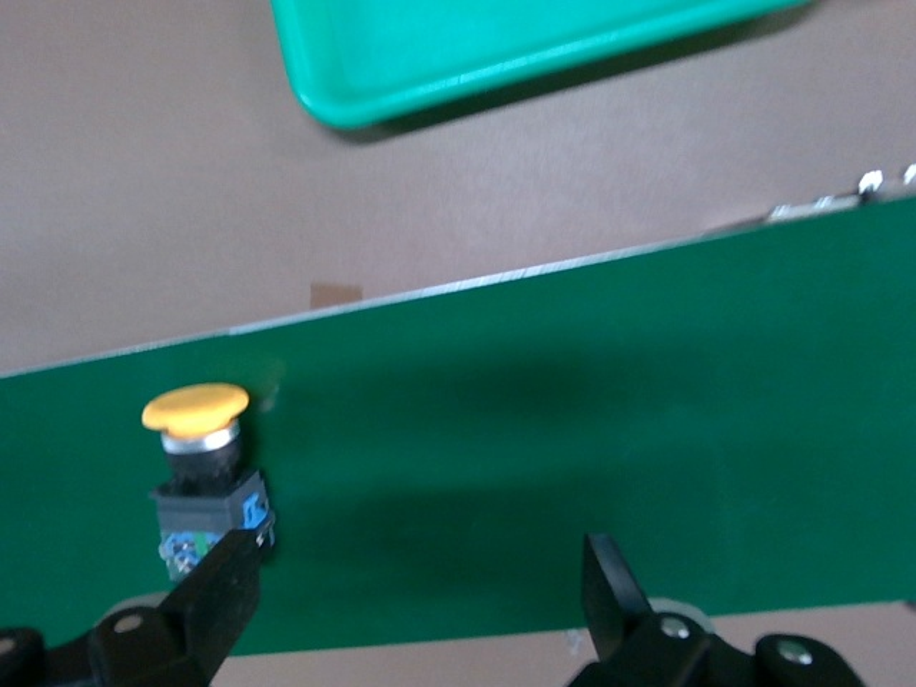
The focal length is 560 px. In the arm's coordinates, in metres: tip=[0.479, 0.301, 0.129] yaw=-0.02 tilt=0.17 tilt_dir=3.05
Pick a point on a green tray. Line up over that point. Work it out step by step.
Green tray: pixel (367, 60)
Going straight down, the gripper lands at: (460, 474)
Error right in the picture ≈ -0.054 m
Error up in the picture ≈ 0.191 m
Picture right, in the arm's axes = (cos(yaw), sin(yaw)) = (cos(-0.02), sin(-0.02)) = (1.000, -0.020)
Picture up, in the arm's axes = (-sin(yaw), cos(yaw)) = (0.020, 1.000)
Move = error right · picture right + error up · picture up = -0.054 · (1.000, -0.020) + 0.191 · (0.020, 1.000) = (-0.050, 0.192) m
Goal = tip + move = (0.479, 0.301) + (-0.050, 0.192) = (0.429, 0.493) m
Distance to move = √((-0.050)² + 0.192²) = 0.198 m
Lined up before the move (within 0.02 m)? 0.198 ≥ 0.02, so no
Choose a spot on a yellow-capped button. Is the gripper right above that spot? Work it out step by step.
Yellow-capped button: pixel (195, 411)
Going straight down, the gripper lands at: (460, 474)
Error right in the picture ≈ -0.102 m
Error up in the picture ≈ 0.029 m
Picture right, in the arm's axes = (cos(yaw), sin(yaw)) = (cos(-0.02), sin(-0.02)) = (1.000, -0.020)
Picture up, in the arm's axes = (-sin(yaw), cos(yaw)) = (0.020, 1.000)
Move = error right · picture right + error up · picture up = -0.102 · (1.000, -0.020) + 0.029 · (0.020, 1.000) = (-0.101, 0.031) m
Goal = tip + move = (0.479, 0.301) + (-0.101, 0.031) = (0.378, 0.332) m
Distance to move = √((-0.101)² + 0.031²) = 0.106 m
Lined up (within 0.02 m)? 0.106 ≥ 0.02, so no
